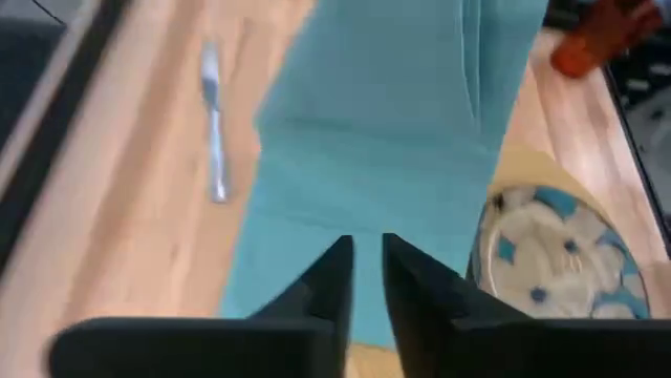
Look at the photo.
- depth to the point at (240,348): 3.5 cm
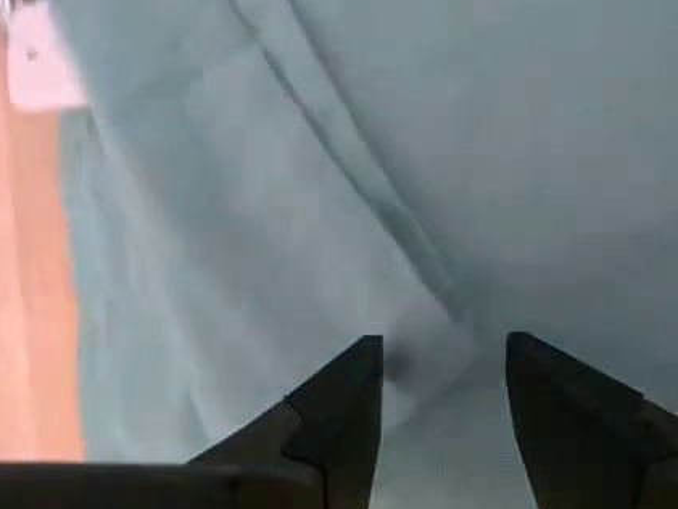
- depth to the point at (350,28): 13.6 cm
